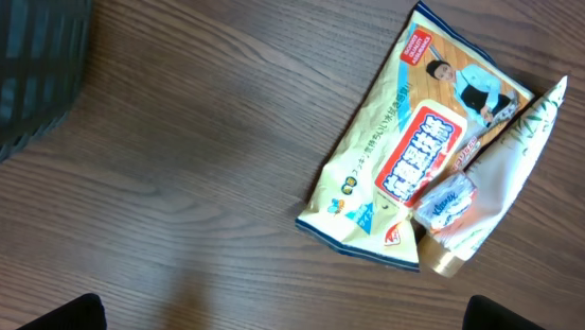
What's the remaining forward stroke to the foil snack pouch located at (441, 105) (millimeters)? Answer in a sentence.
Along the gripper's pointing direction, the foil snack pouch located at (441, 105) lies ahead of the fingertips by 255 millimeters.
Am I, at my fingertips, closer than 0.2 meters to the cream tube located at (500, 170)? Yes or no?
No
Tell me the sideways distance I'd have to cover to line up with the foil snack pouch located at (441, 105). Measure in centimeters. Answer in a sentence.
The side-to-side move that centers the gripper on the foil snack pouch located at (441, 105) is 15.2 centimeters to the right.
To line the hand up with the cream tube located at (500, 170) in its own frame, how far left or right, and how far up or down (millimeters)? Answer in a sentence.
The in-plane displacement from the gripper axis to the cream tube located at (500, 170) amounts to 214 millimeters to the right and 55 millimeters down.
